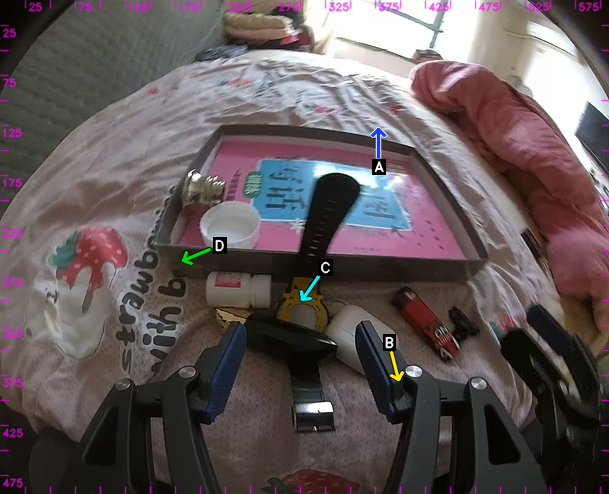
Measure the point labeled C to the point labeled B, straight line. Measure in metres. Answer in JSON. {"value_m": 0.106}
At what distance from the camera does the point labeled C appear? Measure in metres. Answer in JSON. {"value_m": 0.170}
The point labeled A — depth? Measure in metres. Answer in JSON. {"value_m": 0.396}
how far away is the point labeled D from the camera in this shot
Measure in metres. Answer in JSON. {"value_m": 0.157}
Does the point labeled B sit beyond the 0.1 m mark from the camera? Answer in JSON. {"value": false}
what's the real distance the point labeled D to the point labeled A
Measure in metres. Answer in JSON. {"value_m": 0.435}
